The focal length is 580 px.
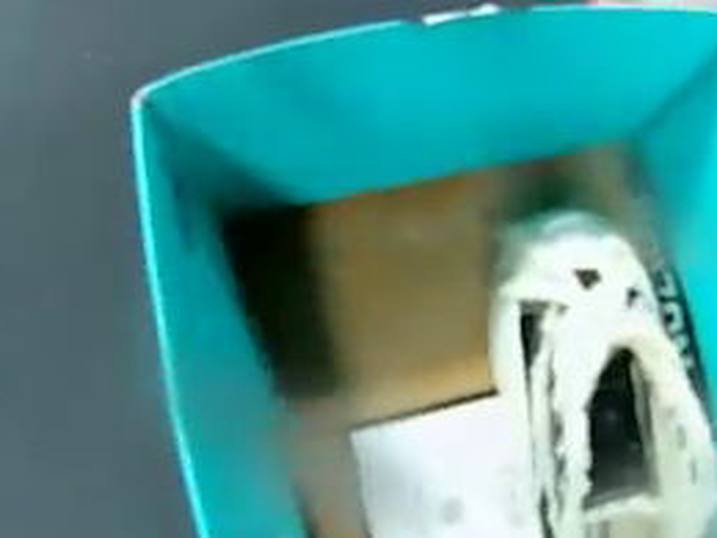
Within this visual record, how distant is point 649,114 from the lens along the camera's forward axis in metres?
0.323

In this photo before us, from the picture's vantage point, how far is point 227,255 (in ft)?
1.051

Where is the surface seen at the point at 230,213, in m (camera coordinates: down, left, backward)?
(-0.034, 0.075, -0.340)

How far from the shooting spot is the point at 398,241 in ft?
1.162

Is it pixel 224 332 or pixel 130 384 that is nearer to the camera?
pixel 224 332

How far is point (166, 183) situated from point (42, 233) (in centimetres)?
19.9

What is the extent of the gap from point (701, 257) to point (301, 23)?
1.053 ft

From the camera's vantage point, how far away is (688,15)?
0.232 meters

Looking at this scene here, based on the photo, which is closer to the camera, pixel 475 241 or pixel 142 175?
pixel 142 175

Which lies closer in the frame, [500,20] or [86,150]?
[500,20]

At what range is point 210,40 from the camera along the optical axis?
41.5 centimetres

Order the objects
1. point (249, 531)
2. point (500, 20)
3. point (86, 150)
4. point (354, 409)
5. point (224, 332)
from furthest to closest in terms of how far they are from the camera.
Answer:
point (86, 150) > point (354, 409) > point (224, 332) > point (500, 20) > point (249, 531)

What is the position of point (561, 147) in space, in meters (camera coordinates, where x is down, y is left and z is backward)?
(-0.082, -0.126, -0.354)

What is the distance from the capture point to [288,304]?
34.4 cm

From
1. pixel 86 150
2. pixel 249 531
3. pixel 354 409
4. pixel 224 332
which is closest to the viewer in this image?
pixel 249 531

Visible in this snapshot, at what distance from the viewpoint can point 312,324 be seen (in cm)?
34.1

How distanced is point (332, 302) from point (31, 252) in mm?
218

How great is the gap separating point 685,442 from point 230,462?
20.5cm

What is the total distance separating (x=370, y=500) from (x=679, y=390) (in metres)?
0.179

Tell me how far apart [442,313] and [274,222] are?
117 millimetres

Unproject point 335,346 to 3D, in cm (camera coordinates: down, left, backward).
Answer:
(4.4, 1.4, -33.7)

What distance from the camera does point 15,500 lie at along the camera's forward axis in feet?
1.038

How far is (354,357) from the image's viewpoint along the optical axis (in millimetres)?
335
